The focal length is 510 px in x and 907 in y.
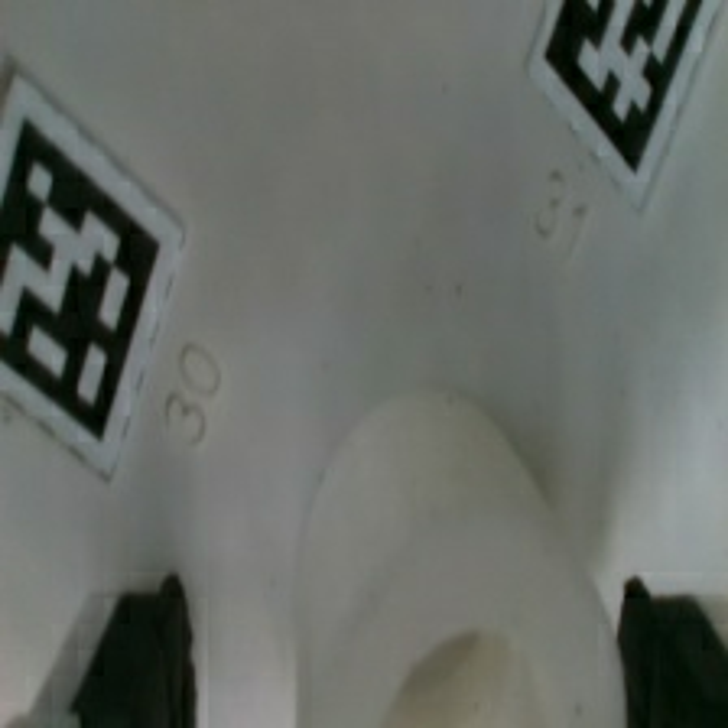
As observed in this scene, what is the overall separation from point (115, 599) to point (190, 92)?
0.151 ft

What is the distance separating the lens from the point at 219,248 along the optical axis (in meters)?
0.08

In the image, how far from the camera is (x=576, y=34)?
0.08 m

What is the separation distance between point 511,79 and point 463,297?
0.02 meters

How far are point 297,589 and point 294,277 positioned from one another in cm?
2.9

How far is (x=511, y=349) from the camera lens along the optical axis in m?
0.09

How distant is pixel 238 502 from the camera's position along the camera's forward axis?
84 millimetres

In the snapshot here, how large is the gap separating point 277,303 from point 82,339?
2.9cm

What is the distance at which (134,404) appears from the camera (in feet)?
0.26

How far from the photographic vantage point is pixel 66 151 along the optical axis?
72 millimetres

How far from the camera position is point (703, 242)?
0.293 ft

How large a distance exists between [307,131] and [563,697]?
5.6cm

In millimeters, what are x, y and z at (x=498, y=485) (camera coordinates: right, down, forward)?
(17, 9, 65)

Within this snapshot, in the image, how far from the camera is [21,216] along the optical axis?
7.2 centimetres

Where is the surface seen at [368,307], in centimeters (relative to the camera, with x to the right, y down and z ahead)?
(0.0, -0.5, 8.4)

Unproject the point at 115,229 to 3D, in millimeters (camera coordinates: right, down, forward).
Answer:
(-37, -11, 75)

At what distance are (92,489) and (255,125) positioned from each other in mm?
41

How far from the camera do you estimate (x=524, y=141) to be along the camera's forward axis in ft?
0.27
